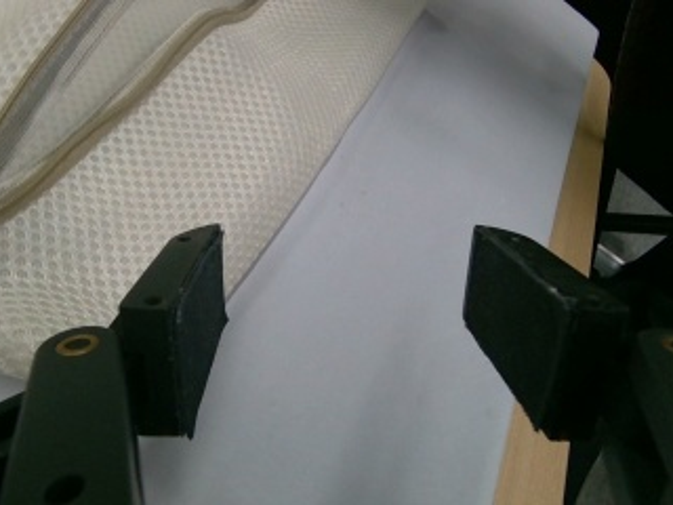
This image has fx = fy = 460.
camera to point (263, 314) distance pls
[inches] 6.1 inches
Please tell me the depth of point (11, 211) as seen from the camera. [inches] 4.7 inches
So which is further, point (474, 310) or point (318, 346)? point (318, 346)
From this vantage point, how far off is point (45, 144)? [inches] 5.1 inches
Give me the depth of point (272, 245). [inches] 6.6 inches
